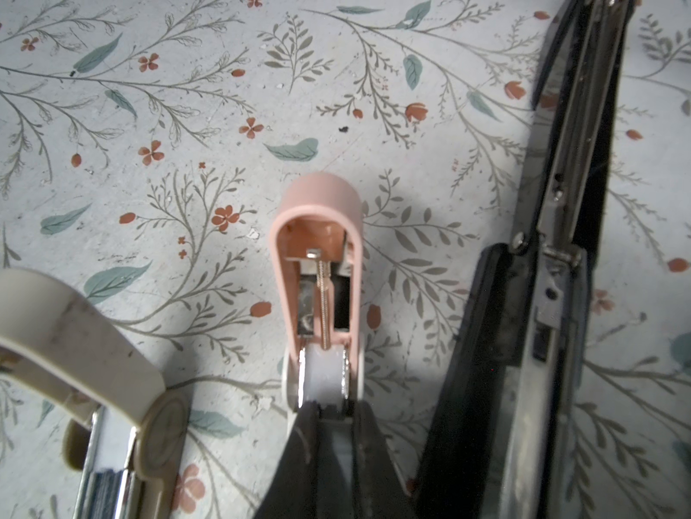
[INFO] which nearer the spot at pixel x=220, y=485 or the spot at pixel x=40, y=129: The spot at pixel x=220, y=485
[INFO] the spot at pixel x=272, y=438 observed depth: 114 mm
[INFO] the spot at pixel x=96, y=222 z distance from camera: 142 mm
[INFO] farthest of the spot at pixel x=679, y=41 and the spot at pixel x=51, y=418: The spot at pixel x=679, y=41
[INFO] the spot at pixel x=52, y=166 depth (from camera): 152 mm
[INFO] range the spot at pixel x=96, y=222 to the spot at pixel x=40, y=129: 74 mm
